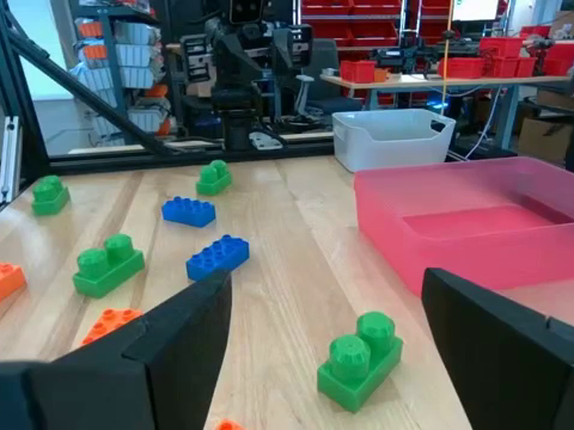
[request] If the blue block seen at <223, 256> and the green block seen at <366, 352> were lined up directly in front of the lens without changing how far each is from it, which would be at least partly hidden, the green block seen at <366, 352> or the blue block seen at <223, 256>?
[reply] The blue block.
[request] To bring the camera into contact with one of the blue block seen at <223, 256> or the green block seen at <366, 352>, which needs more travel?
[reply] The blue block.
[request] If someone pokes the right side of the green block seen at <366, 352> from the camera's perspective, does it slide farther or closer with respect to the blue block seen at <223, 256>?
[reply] Closer.
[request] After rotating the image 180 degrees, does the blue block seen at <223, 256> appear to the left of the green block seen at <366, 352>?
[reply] No.
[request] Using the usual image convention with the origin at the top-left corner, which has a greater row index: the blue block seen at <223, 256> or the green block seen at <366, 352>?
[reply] The green block.
